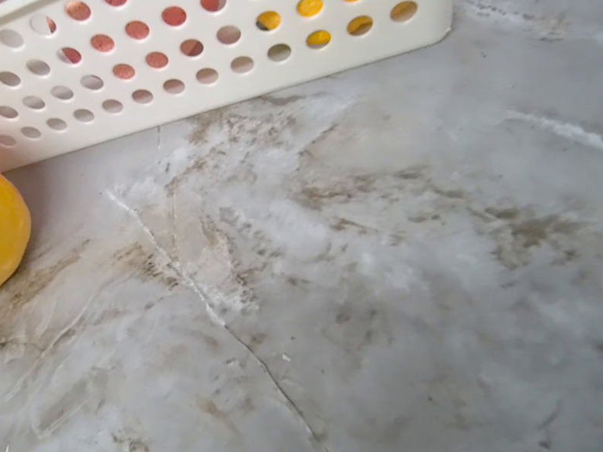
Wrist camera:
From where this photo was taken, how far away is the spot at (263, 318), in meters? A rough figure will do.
0.18 meters.
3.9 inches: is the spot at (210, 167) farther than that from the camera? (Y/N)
Y
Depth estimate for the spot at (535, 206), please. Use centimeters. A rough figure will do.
18 centimeters or so.
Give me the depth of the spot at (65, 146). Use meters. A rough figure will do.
The camera is 0.23 meters from the spot at (65, 146).
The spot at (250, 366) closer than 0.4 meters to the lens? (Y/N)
Y
